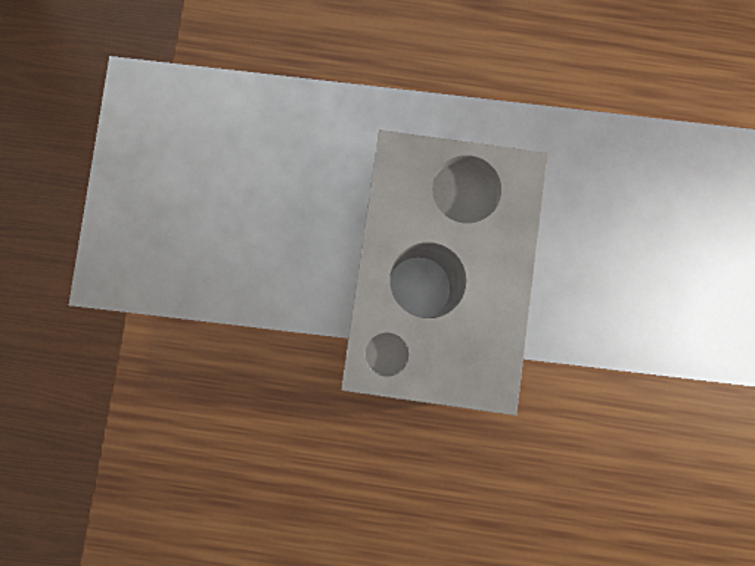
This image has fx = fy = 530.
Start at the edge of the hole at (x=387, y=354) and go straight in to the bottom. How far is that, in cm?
1.0

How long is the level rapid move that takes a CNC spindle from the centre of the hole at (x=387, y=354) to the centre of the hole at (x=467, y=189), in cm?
11.9

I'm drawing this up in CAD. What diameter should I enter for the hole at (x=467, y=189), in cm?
4.5

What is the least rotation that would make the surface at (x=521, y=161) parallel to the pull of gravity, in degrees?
90

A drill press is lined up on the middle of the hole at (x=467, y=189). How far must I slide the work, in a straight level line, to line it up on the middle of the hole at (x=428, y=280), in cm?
6.5

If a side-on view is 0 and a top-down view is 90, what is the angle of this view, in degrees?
85

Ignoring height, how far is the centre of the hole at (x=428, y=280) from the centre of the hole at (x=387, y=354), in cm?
5.4

